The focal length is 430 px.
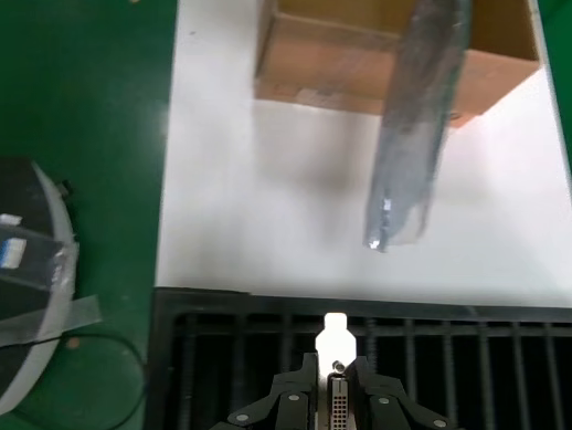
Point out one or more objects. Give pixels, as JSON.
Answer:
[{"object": "graphics card", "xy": [337, 405]}]

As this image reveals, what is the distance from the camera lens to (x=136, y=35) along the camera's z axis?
1275mm

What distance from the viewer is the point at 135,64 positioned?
1.249m

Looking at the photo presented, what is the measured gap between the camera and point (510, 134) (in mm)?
633

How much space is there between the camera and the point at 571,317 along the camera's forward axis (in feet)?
1.351

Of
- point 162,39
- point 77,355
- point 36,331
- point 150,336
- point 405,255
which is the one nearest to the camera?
point 150,336

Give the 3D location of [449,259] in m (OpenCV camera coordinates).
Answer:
(0.215, 0.058, 0.556)

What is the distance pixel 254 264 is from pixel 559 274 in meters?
0.433

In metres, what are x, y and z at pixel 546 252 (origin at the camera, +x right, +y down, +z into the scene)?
(0.370, 0.054, 0.593)

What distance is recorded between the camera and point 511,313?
1.305ft

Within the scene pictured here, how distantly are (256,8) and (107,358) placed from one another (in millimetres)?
859

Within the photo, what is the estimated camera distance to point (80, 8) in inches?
49.61

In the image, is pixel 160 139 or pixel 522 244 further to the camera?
pixel 160 139

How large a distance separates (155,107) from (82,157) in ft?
0.774

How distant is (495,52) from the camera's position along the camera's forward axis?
54.1 centimetres

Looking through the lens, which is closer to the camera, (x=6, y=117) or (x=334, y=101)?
(x=334, y=101)

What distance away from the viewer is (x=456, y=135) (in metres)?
0.610

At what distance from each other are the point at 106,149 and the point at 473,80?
968 millimetres
